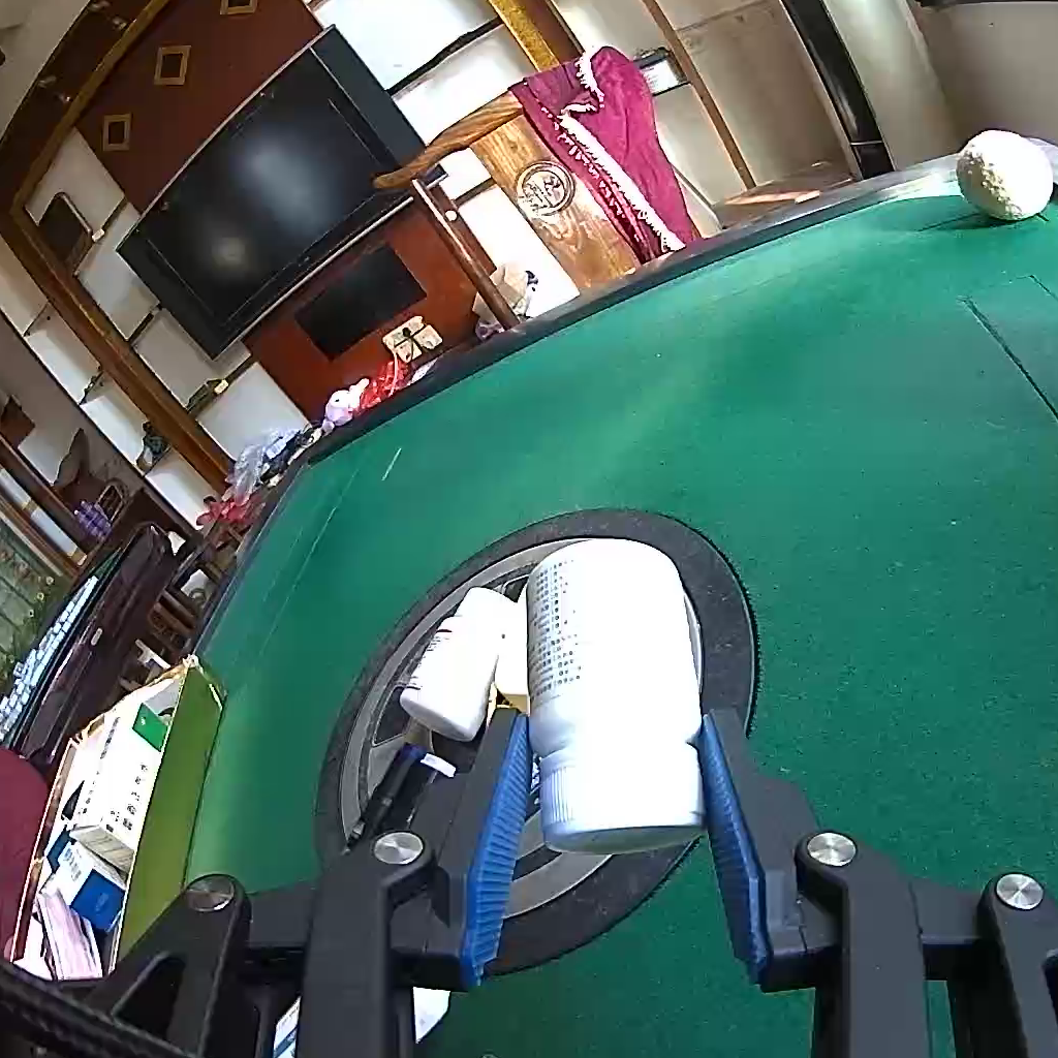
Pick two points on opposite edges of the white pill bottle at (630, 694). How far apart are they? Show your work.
Physical size: about 3.0 cm
Edges: (530, 699), (701, 691)
Size in pixels = sqrt((701 - 530)^2 + (699 - 691)^2) = 171 px
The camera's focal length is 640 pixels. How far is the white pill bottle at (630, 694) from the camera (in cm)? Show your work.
Distance from the camera = focal length * physical size / size in pixels = 640 * 3.0 / 171 = 11.2 cm
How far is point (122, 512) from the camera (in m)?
2.48
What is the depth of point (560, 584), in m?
0.12
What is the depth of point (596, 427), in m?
0.38
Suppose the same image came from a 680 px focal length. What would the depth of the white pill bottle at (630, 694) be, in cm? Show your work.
Distance from the camera = focal length * physical size / size in pixels = 680 * 3.0 / 171 = 11.9 cm
